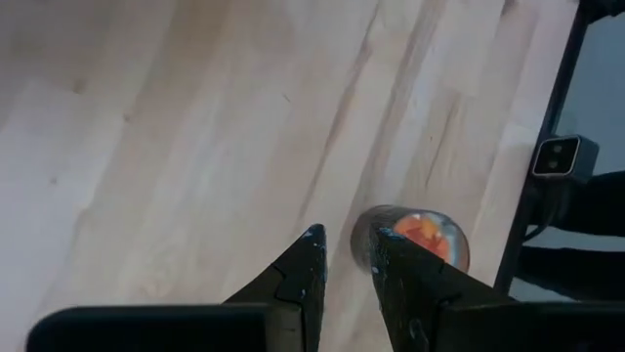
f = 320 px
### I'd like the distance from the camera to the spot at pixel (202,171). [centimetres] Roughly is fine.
31 cm.

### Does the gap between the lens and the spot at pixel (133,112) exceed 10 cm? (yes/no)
Yes.

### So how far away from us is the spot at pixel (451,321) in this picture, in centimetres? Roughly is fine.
5 cm.

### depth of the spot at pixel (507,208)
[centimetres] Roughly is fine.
36 cm.

